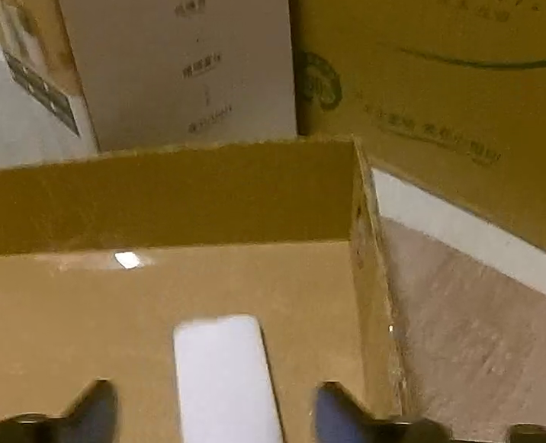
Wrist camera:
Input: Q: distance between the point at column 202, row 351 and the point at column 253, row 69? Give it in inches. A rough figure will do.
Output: 6
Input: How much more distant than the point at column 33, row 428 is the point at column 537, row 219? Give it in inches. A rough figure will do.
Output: 7
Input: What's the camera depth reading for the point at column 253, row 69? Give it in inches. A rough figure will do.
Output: 12
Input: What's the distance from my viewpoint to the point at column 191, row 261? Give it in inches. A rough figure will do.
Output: 11
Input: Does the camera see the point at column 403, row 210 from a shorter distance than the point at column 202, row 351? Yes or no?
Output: no
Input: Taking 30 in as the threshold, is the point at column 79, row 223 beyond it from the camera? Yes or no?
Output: no
